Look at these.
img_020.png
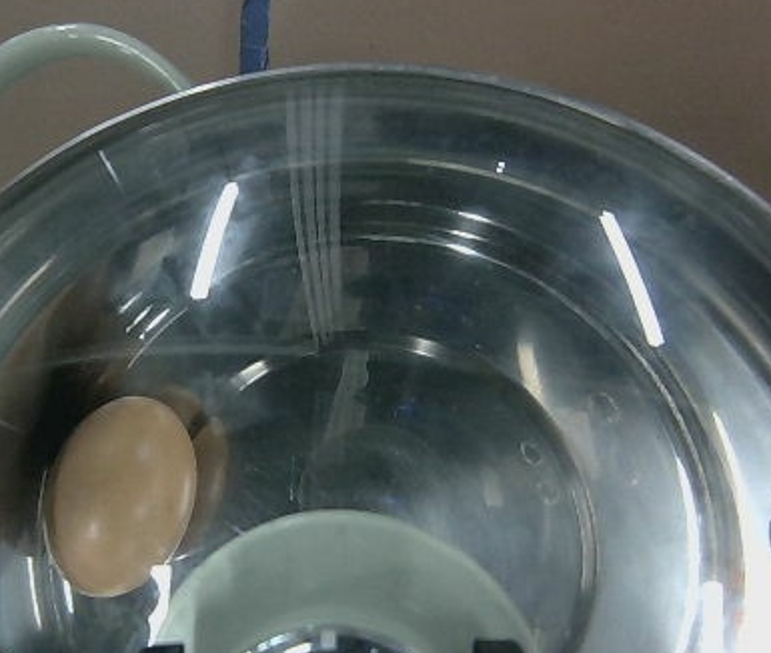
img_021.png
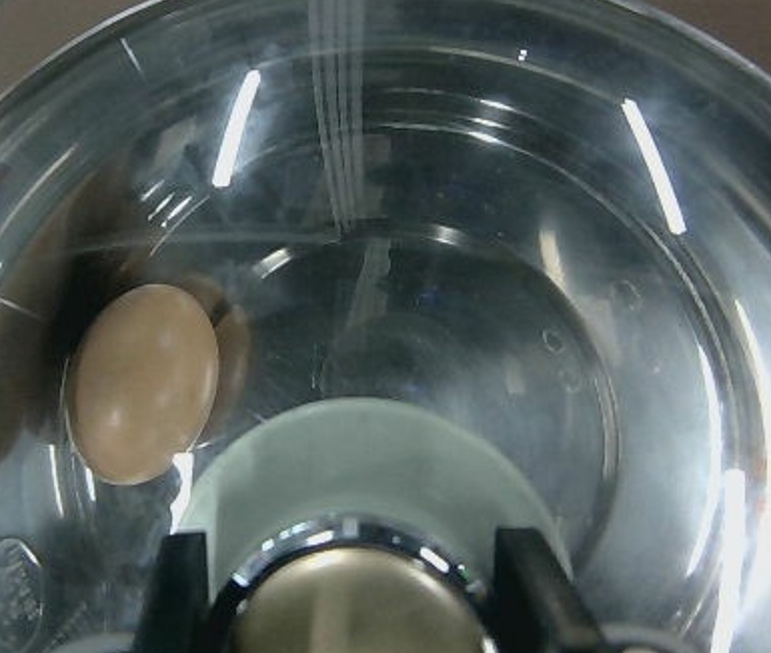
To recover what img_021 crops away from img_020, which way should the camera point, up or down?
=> Up
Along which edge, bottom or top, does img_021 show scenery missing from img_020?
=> Bottom
